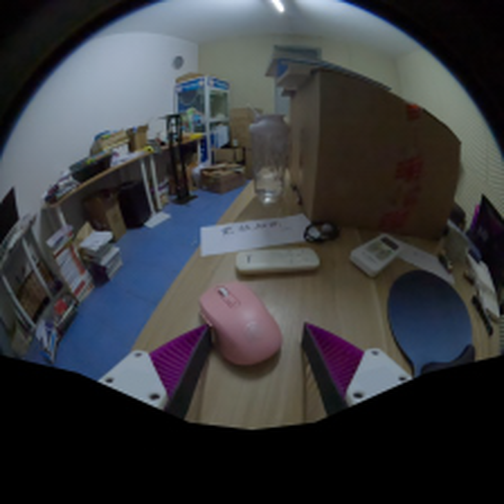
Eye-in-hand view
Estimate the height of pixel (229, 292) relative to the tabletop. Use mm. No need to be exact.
Relative to the tabletop, the height of pixel (229, 292) is 36 mm.
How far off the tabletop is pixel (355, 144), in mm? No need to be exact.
Measured up from the tabletop, pixel (355, 144) is at 175 mm.
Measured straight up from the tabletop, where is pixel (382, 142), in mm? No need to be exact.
Pixel (382, 142) is 194 mm above the tabletop.
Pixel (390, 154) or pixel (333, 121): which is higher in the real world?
The one that's higher is pixel (333, 121).
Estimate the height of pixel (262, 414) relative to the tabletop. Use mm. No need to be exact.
Pixel (262, 414) is 0 mm above the tabletop.
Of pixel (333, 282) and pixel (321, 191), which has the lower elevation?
The one that's lower is pixel (333, 282).
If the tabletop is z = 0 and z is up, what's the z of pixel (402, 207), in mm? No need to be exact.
Relative to the tabletop, the height of pixel (402, 207) is 70 mm.
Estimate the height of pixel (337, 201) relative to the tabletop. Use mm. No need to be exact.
Relative to the tabletop, the height of pixel (337, 201) is 58 mm.
